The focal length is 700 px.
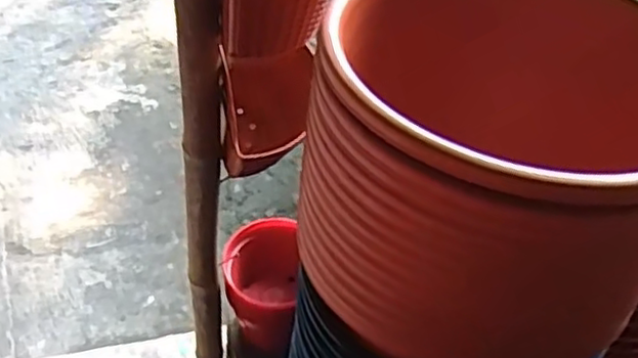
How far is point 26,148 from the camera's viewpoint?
6.713 feet

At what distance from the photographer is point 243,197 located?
204.3cm

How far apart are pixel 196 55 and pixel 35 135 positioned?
1.538 meters

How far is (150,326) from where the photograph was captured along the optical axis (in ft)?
5.584

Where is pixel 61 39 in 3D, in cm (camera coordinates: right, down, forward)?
(-91.4, -49.7, 244.8)

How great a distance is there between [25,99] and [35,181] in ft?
1.340

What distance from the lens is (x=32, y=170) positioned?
199.3 centimetres

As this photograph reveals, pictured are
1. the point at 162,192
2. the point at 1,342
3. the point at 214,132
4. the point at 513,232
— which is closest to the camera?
the point at 513,232

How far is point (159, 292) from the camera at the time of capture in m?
1.768

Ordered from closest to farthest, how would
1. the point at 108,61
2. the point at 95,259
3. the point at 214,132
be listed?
the point at 214,132 < the point at 95,259 < the point at 108,61

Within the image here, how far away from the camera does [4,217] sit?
6.276 feet

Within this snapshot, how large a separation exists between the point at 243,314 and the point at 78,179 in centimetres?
108.5

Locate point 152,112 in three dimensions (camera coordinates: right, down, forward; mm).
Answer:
(-547, -220, 2274)

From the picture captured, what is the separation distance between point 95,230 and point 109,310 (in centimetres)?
27.0

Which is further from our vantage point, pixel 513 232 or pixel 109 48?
pixel 109 48

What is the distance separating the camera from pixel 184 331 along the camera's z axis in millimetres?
1700

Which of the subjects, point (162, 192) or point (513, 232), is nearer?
point (513, 232)

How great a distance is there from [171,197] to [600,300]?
1646 millimetres

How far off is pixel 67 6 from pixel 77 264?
1.196 metres

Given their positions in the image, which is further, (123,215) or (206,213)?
(123,215)

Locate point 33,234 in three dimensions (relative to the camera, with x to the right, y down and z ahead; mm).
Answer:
(-773, 151, 1870)

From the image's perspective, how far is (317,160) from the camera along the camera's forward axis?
55.1 centimetres

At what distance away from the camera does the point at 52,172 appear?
199.8cm
